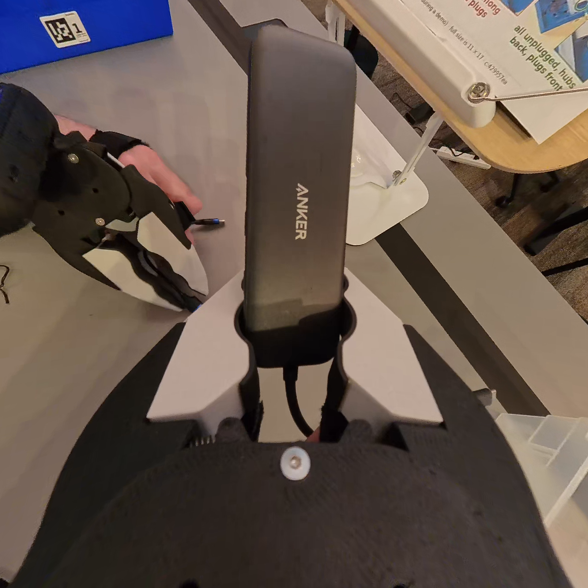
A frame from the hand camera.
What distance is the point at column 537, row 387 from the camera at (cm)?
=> Depth: 30.4 centimetres.
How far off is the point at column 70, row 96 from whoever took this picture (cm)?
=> It's 31.3 centimetres away.
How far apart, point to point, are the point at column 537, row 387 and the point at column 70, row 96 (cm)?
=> It's about 69.0 centimetres.
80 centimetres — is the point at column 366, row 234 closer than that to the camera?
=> Yep.
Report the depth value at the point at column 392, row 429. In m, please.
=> Its depth is about 0.062 metres.
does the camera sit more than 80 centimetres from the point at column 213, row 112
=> Nope.
